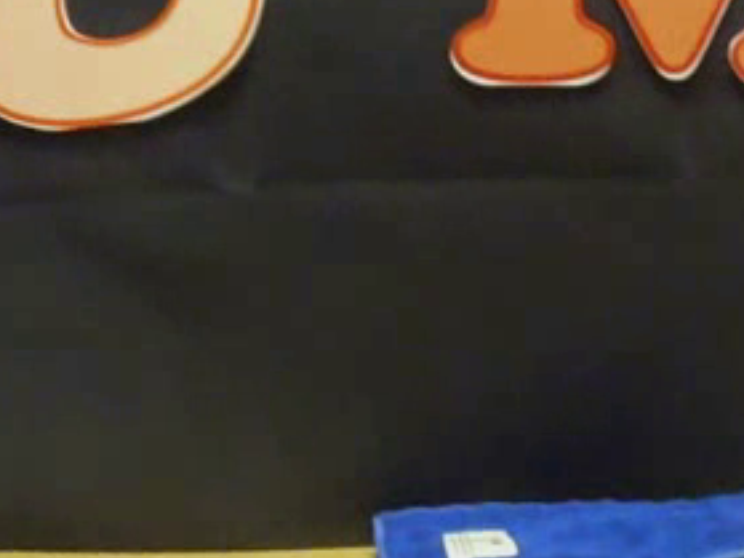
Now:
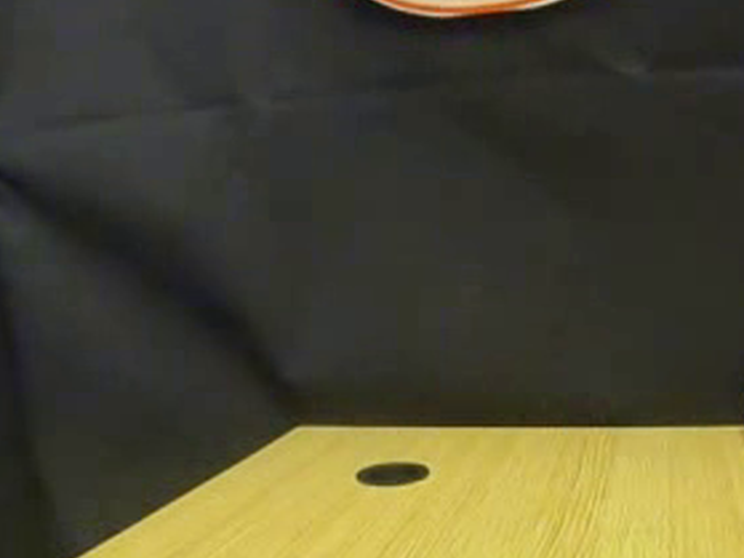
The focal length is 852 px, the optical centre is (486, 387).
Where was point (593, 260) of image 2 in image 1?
[195, 383]
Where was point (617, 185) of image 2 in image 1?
[216, 305]
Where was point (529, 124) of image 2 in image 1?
[128, 242]
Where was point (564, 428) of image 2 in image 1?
[183, 552]
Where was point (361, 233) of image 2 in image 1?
out of view
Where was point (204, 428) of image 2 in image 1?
out of view
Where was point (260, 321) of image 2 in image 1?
out of view
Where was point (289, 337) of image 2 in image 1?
out of view
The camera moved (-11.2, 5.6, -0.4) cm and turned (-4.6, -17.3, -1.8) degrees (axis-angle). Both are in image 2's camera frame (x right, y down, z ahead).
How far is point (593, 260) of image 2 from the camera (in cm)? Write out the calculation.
In image 1: (195, 383)
Lens distortion: too large to triangulate
Estimated depth ≈ 67.7 cm
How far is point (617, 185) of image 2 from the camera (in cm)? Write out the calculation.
In image 1: (216, 305)
Lens distortion: too large to triangulate
Estimated depth ≈ 65.3 cm
